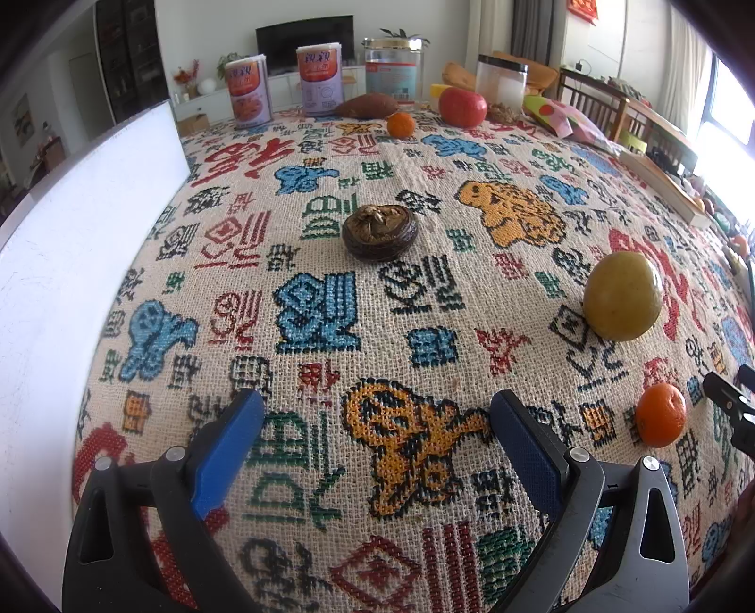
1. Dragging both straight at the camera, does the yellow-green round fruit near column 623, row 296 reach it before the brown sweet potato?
Yes
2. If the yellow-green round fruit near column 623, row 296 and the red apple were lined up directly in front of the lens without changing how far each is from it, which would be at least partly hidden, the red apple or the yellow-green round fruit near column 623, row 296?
The red apple
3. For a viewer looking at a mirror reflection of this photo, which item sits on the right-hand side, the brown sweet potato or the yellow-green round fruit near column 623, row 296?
The brown sweet potato
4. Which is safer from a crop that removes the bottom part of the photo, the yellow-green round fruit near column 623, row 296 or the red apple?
The red apple
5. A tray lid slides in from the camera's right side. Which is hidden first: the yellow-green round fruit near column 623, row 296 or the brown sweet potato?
The yellow-green round fruit
